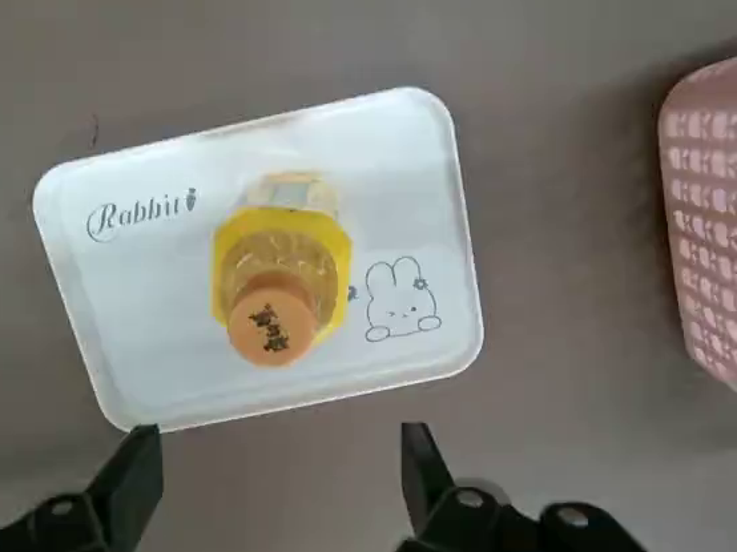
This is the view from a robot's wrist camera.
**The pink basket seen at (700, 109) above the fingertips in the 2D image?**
Yes.

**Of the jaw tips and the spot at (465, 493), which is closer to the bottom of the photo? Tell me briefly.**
The spot at (465, 493) is closer to the bottom edge than the jaw tips.

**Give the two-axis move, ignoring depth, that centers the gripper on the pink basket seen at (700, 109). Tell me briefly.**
Approximately 24.4 cm right and 12.4 cm up.

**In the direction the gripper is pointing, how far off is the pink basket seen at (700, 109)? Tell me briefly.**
Something like 17.2 cm.

